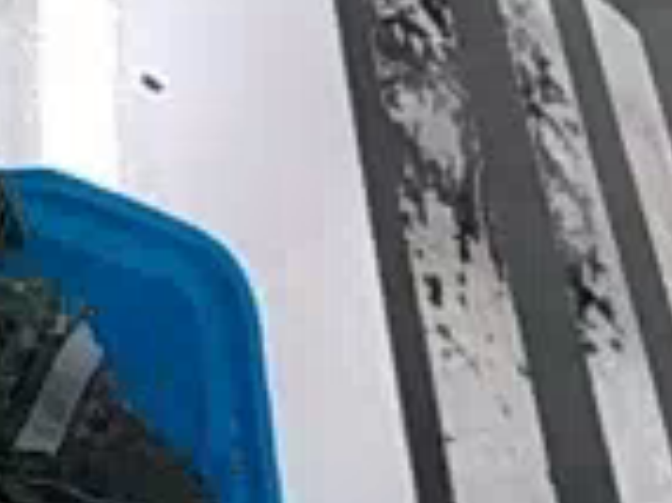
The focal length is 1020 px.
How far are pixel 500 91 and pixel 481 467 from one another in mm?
1189

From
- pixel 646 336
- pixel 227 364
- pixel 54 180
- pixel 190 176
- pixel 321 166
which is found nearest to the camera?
pixel 54 180

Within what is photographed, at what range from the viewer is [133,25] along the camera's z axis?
433mm

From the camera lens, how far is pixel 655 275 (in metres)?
3.202

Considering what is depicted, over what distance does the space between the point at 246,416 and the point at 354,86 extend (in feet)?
6.366

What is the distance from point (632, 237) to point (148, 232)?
3.062 meters

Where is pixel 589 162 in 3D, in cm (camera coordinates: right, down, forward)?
(77.6, -27.2, 313.4)

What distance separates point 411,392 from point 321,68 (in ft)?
4.678

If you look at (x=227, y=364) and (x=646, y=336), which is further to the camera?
(x=646, y=336)

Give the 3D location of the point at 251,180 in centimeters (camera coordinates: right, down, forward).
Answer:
(-3.8, -3.1, 45.6)

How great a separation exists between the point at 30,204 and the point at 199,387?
7.0 cm

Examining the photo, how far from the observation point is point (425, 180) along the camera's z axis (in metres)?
2.266

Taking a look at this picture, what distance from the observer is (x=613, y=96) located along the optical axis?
11.682ft

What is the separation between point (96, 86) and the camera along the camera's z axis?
40.1cm

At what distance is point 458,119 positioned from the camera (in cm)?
253.3

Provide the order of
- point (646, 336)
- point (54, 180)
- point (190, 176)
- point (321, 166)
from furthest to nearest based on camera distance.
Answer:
point (646, 336) > point (321, 166) > point (190, 176) > point (54, 180)

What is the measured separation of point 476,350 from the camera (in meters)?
2.163

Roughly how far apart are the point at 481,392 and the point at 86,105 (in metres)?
1.798

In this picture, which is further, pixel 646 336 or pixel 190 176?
pixel 646 336

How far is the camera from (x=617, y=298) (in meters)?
2.901

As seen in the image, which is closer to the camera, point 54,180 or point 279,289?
point 54,180

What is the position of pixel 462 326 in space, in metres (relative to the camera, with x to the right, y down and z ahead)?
(0.267, 0.160, 2.157)

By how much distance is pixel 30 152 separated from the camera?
0.360 m
